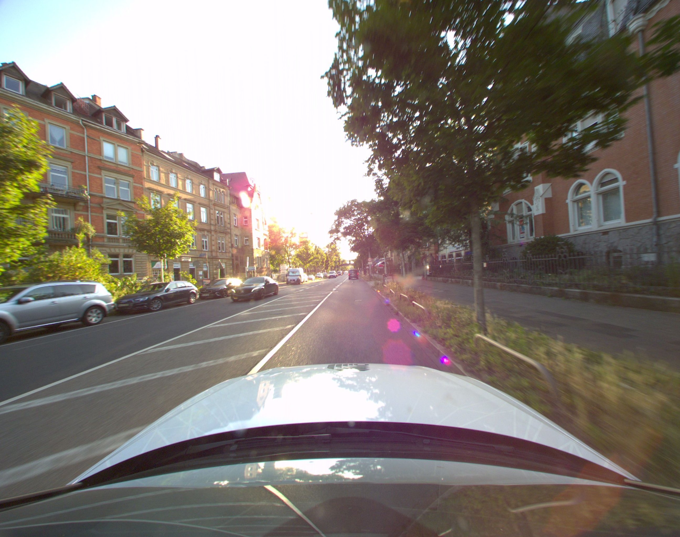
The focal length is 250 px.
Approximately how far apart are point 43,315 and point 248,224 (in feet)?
128

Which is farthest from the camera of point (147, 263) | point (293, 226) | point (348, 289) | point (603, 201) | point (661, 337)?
point (293, 226)

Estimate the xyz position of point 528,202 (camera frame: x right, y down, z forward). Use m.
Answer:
(12.76, -4.43, 17.67)

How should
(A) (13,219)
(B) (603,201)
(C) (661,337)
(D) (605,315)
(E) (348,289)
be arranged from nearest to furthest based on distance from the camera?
(C) (661,337), (D) (605,315), (A) (13,219), (B) (603,201), (E) (348,289)

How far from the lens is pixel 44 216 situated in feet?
32.0

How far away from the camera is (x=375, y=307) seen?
10492 mm

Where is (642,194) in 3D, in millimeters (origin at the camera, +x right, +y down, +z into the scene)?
(12576, -3003, 10747)

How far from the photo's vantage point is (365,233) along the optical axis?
36.9 m

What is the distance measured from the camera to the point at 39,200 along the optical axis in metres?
9.41

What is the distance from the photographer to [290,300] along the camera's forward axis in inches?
557

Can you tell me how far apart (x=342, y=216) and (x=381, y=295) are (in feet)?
77.4

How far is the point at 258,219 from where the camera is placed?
160 ft

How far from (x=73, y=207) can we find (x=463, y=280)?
108 feet

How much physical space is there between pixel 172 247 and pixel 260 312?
35.6 ft

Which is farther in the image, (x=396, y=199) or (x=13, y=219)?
(x=13, y=219)

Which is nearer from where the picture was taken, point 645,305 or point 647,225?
point 645,305

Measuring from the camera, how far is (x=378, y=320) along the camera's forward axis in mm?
7635

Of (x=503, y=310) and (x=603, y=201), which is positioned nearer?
(x=503, y=310)

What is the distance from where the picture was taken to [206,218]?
3657cm

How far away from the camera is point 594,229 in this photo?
12.9m

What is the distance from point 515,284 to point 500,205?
13155mm

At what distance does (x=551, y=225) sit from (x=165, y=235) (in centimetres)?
2404

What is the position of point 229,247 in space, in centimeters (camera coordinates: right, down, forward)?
(-1832, -300, 4028)
